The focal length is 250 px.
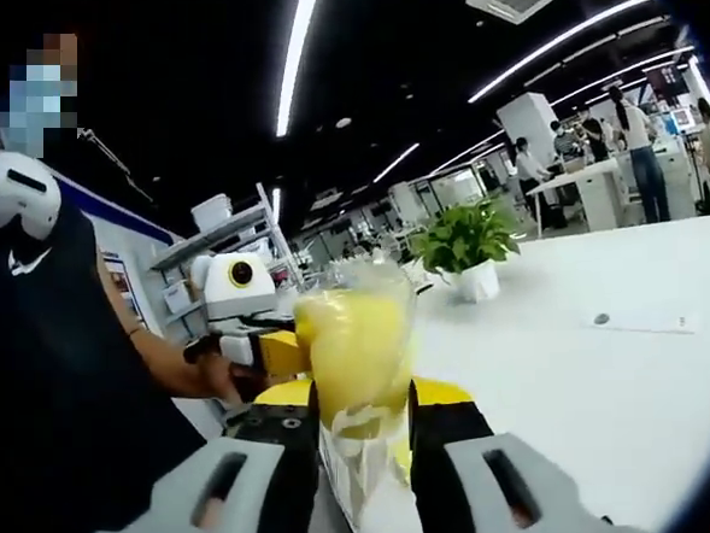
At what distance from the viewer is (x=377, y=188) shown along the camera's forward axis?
5.882m

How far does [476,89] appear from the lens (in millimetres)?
3042

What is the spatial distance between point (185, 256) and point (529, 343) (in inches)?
112.63

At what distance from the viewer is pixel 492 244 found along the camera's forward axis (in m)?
0.681

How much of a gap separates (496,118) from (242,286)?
6.264 metres

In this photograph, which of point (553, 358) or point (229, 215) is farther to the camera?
point (229, 215)

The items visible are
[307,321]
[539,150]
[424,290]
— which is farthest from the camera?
[539,150]

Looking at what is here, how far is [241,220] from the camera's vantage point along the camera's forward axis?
7.239 feet

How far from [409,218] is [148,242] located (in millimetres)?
5083

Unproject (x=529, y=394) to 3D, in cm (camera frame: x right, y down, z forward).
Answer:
(29.8, 22.0, 31.8)

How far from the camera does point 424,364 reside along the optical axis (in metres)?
0.596

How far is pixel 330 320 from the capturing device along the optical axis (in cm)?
11.4

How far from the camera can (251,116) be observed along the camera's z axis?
228.4cm

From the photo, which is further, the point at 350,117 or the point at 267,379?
the point at 350,117

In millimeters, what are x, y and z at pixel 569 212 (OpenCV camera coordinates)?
(3732, -963, 3194)

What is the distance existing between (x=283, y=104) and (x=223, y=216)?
1.270 m

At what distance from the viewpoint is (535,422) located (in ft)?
0.843

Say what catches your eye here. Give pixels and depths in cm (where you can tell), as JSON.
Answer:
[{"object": "white table", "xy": [627, 394]}, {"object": "potted green plant", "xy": [463, 244], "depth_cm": 68.5}]
